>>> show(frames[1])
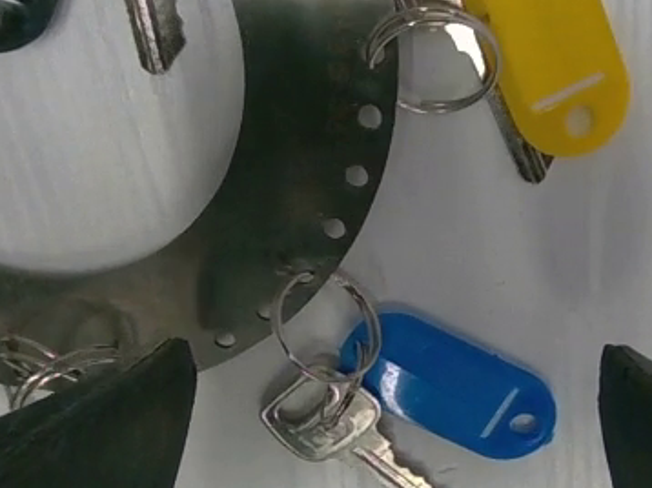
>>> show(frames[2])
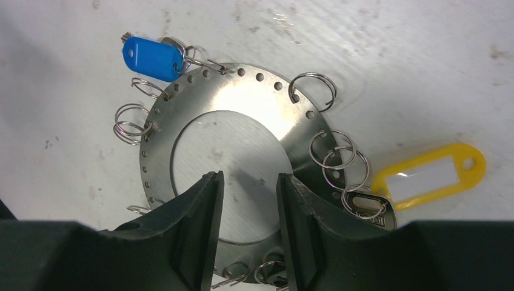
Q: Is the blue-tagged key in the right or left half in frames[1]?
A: Right
